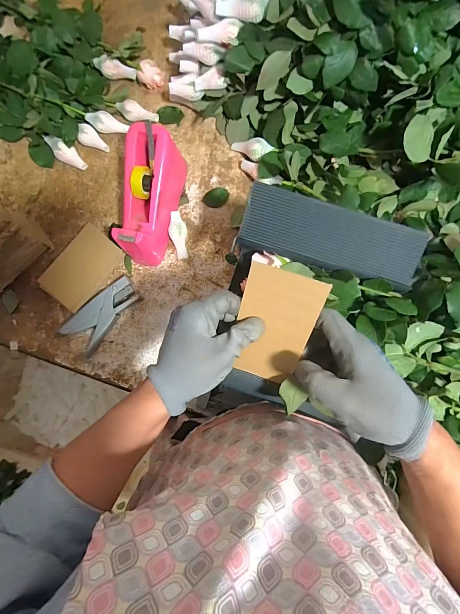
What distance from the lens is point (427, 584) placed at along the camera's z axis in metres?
0.205

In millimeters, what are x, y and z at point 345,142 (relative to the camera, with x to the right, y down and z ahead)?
(173, -246, 464)

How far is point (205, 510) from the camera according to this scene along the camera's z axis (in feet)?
0.736

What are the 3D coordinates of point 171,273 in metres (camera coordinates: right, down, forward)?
(-0.105, -0.061, 0.561)

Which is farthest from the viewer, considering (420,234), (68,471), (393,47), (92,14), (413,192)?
(92,14)

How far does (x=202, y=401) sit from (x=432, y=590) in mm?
371

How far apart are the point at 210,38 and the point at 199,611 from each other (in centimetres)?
62.8

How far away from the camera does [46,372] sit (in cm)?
112.7

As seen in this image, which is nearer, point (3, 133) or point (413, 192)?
point (413, 192)

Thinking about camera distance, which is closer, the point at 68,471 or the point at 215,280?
the point at 68,471

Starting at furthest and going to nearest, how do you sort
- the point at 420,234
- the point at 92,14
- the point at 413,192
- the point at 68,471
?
the point at 92,14, the point at 413,192, the point at 420,234, the point at 68,471

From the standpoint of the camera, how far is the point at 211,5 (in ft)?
1.454

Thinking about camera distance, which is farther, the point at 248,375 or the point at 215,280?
the point at 215,280

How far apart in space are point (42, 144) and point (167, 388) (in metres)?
0.535

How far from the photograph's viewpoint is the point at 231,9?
44.3 centimetres

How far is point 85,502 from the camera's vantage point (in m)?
0.294

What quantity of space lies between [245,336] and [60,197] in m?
0.480

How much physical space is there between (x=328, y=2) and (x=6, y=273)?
638 millimetres

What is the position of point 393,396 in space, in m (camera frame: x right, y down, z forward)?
(0.139, 0.077, 0.264)

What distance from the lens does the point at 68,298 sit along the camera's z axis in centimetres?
54.8

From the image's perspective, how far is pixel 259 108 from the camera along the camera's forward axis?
53.0 cm

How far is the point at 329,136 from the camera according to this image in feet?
1.535

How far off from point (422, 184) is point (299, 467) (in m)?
0.473
